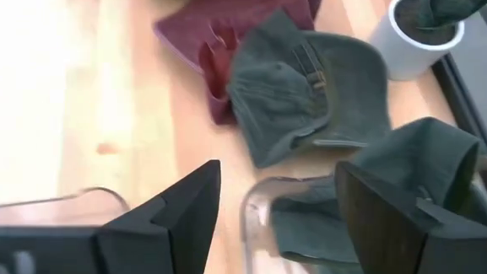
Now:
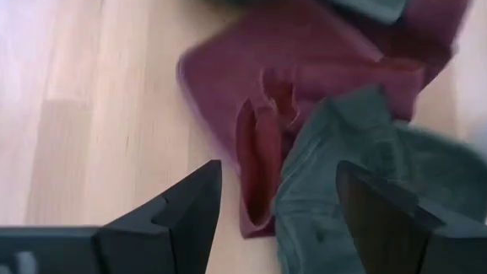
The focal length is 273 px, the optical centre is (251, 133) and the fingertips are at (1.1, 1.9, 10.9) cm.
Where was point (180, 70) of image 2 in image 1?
[155, 25]
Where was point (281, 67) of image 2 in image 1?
[222, 17]
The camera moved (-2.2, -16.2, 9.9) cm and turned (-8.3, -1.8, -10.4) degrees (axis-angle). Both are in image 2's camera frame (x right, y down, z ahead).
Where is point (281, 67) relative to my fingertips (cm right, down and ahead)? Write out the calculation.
Same point in image 1: (222, 17)
Lens distortion: small
With the camera's turn undone = (222, 17) rotated by (8.3, 1.8, 10.4) degrees = (255, -36)
Shift in y = -36 - 67 = -103 px
Pixels from centre = -36 - 133 = -169 px
Depth = (focal length * move down - pixels from centre * move ahead) / shift = (273 * (-16.2) - (-169) * 9.9) / (-103) = (-4422.6 - (-1673.1)) / (-103) = -2749.5 / (-103) = 26.7 cm
Right of the camera = (x - centre x) * depth / focal length = (281 - 251) * 26.7 / 273 = 2.9 cm
Down from the camera = (y - centre y) * depth / focal length = (67 - 133) * 26.7 / 273 = -6.5 cm
Offset = (right, down, depth) - fingertips = (2.9, -6.5, 26.7) - (1.1, 1.9, 10.9) = (1.8, -8.4, 15.8) cm
Between the fingers? no
